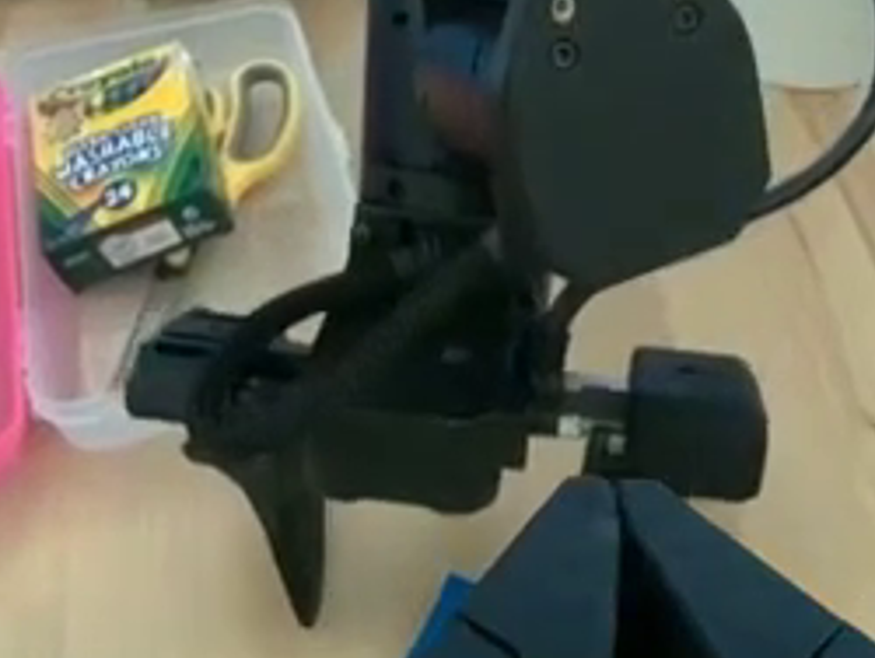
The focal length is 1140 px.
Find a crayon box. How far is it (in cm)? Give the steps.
Location: (138, 155)
Endpoints: (32, 188), (219, 141)
Span in pixels = sqrt((219 - 32)^2 + (188 - 141)^2) = 193 px
Real span ≈ 7.9 cm
Depth = focal length * real span / span in pixels = 1140 * 7.9 / 193 = 46.7 cm
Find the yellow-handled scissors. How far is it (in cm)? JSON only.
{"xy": [260, 117], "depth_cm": 53.9}
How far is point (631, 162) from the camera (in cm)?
23.4
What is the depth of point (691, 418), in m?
0.32
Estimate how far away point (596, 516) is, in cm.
9.5
